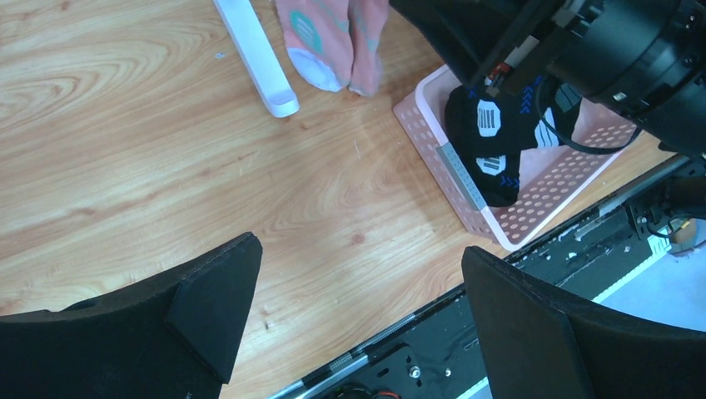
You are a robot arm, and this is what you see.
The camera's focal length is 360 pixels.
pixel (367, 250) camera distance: 42.5 centimetres.
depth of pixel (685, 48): 16.1 centimetres.
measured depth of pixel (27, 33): 31.8 centimetres.
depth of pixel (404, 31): 43.4 centimetres.
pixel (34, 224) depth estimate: 32.3 centimetres.
